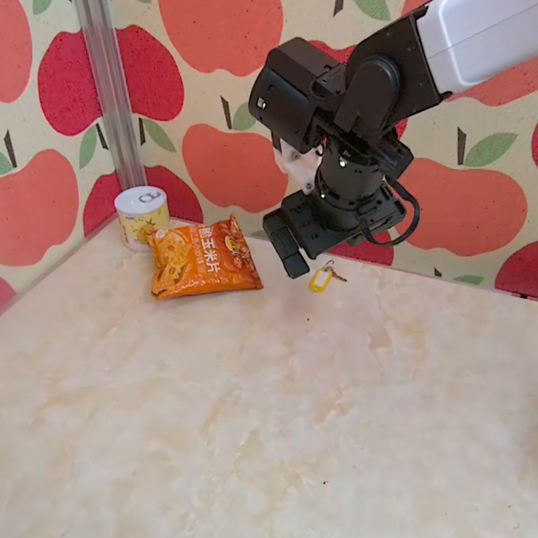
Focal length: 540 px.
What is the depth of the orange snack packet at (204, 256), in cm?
73.0
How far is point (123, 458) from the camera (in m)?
0.538
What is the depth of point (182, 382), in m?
0.611
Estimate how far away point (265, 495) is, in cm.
50.2
